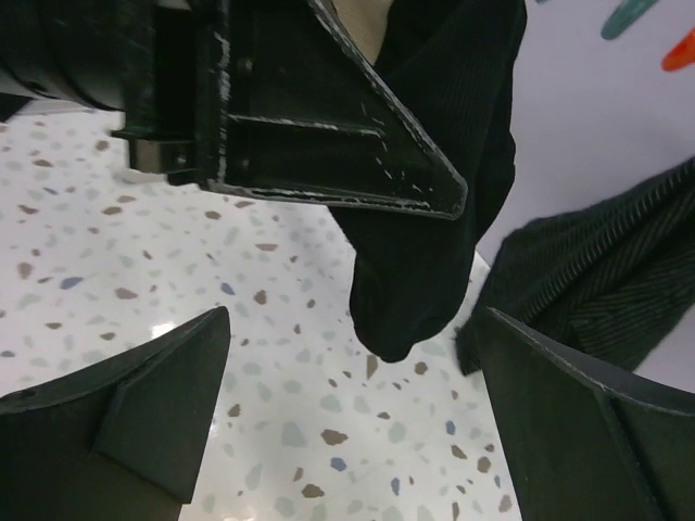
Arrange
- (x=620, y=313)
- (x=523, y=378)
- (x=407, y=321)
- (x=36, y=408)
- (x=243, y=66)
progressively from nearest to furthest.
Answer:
(x=36, y=408), (x=523, y=378), (x=243, y=66), (x=407, y=321), (x=620, y=313)

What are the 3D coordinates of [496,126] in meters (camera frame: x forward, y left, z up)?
(0.155, -0.051, 0.051)

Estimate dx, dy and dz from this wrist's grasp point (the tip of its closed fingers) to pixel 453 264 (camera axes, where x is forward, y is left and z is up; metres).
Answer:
(0.011, -0.038, 0.019)

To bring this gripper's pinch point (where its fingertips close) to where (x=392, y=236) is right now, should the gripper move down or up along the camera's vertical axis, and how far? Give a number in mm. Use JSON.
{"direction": "up", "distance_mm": 29}

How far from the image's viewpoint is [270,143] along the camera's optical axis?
13.9 cm

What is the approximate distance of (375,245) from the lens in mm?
157

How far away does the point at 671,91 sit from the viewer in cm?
40.4

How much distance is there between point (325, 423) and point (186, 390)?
1.116 feet

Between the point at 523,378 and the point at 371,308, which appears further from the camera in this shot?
the point at 371,308

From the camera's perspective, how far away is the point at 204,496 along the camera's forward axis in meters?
0.360

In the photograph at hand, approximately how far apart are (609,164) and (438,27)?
16.19 inches

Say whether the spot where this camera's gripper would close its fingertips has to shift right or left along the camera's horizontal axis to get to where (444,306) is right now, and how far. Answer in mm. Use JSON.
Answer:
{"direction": "right", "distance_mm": 38}

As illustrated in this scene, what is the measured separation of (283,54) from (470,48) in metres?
0.060

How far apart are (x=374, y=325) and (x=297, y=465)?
0.277 meters

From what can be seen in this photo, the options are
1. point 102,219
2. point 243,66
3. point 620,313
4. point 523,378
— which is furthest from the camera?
point 102,219

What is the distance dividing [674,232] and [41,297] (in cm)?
58.8

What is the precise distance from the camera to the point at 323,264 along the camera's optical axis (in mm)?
544

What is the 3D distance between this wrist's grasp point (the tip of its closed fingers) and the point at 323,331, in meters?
0.344

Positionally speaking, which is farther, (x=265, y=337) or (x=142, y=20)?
(x=265, y=337)

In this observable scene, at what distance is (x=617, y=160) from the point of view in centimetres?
46.1

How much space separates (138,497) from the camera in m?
0.087

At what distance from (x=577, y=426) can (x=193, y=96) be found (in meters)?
0.132

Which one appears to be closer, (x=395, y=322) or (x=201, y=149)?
(x=201, y=149)

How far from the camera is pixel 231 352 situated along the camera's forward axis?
1.447ft

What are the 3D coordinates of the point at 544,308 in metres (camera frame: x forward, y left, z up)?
(0.454, -0.201, -0.045)

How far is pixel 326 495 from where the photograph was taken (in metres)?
0.390

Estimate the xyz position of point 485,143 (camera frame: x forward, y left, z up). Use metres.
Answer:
(0.154, -0.047, 0.045)
